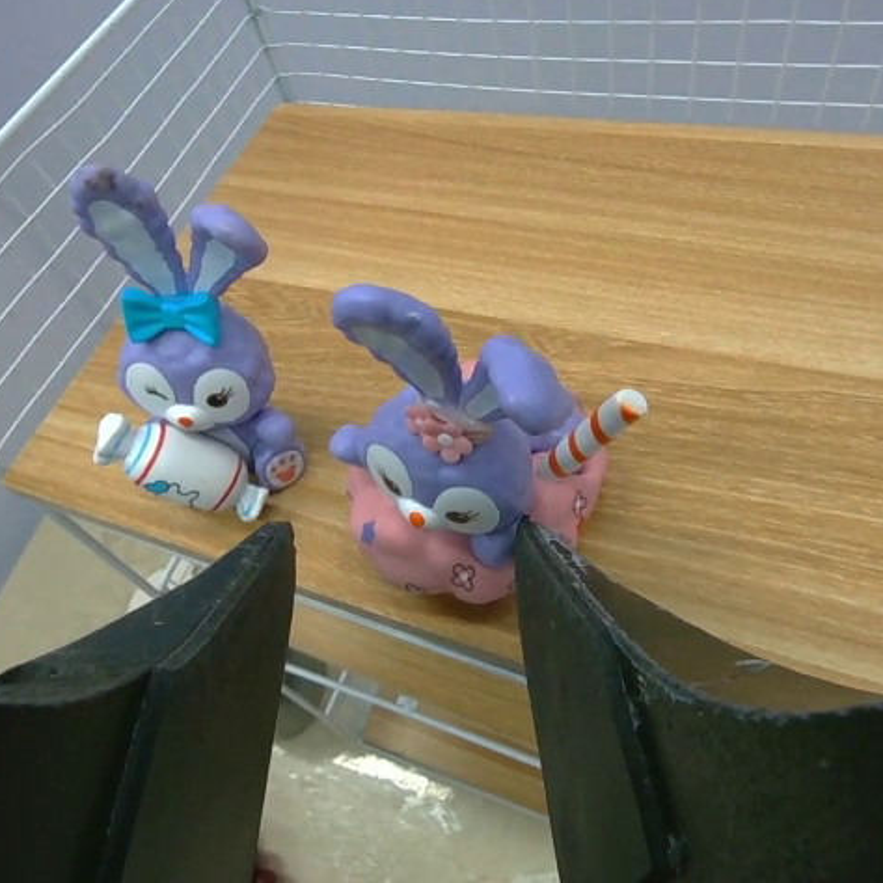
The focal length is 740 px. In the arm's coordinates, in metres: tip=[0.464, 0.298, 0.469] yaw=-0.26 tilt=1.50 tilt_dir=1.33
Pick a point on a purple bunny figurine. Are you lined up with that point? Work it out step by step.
Purple bunny figurine: pixel (451, 477)
Where the gripper would land, going straight down: (404, 541)
Gap right in the picture ≈ 0.014 m
Gap up in the picture ≈ 0.002 m
Picture right, in the arm's axes = (cos(yaw), sin(yaw)) = (cos(-0.26), sin(-0.26)) = (0.966, -0.257)
Picture up, in the arm's axes = (-sin(yaw), cos(yaw)) = (0.257, 0.966)
Move = gap right · picture right + gap up · picture up = 0.014 · (0.966, -0.257) + 0.002 · (0.257, 0.966) = (0.014, -0.002) m
New position = tip + move = (0.464, 0.298) + (0.014, -0.002) = (0.478, 0.296) m
Length of the move = √(0.014² + (-0.002)²) = 0.014 m
Lined up (within 0.02 m)? 0.014 < 0.02, so yes
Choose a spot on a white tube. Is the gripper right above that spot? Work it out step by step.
White tube: pixel (185, 466)
Where the gripper would land, going straight down: (404, 541)
Gap right in the picture ≈ -0.054 m
Gap up in the picture ≈ 0.026 m
Picture right, in the arm's axes = (cos(yaw), sin(yaw)) = (cos(-0.26), sin(-0.26)) = (0.966, -0.257)
Picture up, in the arm's axes = (-sin(yaw), cos(yaw)) = (0.257, 0.966)
Move = gap right · picture right + gap up · picture up = -0.054 · (0.966, -0.257) + 0.026 · (0.257, 0.966) = (-0.045, 0.039) m
New position = tip + move = (0.464, 0.298) + (-0.045, 0.039) = (0.419, 0.337) m
Length of the move = √((-0.045)² + 0.039²) = 0.060 m
Lined up (within 0.02 m)? 0.060 ≥ 0.02, so no
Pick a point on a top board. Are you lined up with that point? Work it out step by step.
Top board: pixel (729, 267)
Where the gripper would land, going straight down: (404, 541)
Gap right in the picture ≈ 0.089 m
Gap up in the picture ≈ 0.090 m
Picture right, in the arm's axes = (cos(yaw), sin(yaw)) = (cos(-0.26), sin(-0.26)) = (0.966, -0.257)
Picture up, in the arm's axes = (-sin(yaw), cos(yaw)) = (0.257, 0.966)
Move = gap right · picture right + gap up · picture up = 0.089 · (0.966, -0.257) + 0.090 · (0.257, 0.966) = (0.109, 0.064) m
New position = tip + move = (0.464, 0.298) + (0.109, 0.064) = (0.573, 0.362) m
Length of the move = √(0.109² + 0.064²) = 0.126 m
Lined up (within 0.02 m)? 0.126 ≥ 0.02, so no
